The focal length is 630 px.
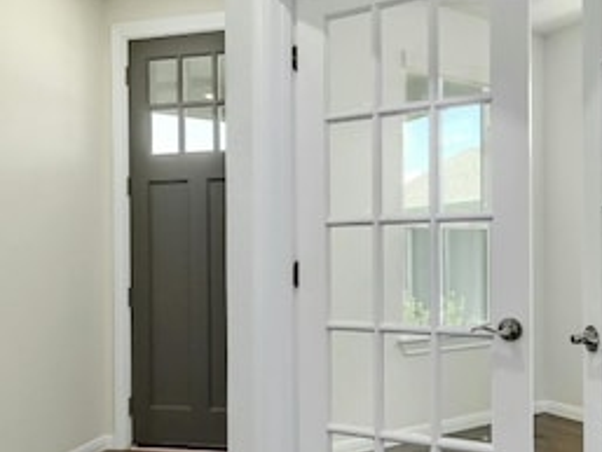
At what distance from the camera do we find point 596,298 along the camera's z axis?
1458 mm

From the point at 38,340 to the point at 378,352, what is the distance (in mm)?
1992

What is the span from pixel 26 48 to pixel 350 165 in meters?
1.98

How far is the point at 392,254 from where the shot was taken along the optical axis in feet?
6.30

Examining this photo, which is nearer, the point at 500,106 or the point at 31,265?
the point at 500,106

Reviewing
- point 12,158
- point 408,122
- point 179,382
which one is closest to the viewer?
point 408,122

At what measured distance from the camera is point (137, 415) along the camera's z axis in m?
3.67

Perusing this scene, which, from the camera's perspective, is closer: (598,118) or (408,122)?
(598,118)

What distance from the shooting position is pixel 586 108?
155cm

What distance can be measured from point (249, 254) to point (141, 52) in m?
2.09

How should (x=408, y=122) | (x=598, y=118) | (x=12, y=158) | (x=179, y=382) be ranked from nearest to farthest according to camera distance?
1. (x=598, y=118)
2. (x=408, y=122)
3. (x=12, y=158)
4. (x=179, y=382)

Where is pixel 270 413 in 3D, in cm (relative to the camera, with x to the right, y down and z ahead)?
(-10, 61, 202)

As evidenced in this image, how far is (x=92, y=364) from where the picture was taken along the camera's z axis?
11.8 feet

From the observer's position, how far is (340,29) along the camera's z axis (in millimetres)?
2085

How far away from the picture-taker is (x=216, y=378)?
11.7ft

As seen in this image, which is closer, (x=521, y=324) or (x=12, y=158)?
(x=521, y=324)

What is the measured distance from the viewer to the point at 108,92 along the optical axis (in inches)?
148

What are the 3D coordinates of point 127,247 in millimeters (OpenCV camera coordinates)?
(-1005, 134, 3731)

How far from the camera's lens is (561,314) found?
4.29m

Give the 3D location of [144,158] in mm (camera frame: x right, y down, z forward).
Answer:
(-902, -382, 3732)

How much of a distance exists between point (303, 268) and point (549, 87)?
3.13 metres

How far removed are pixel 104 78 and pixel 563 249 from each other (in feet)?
10.3

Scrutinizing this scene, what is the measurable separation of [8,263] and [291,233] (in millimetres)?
1622
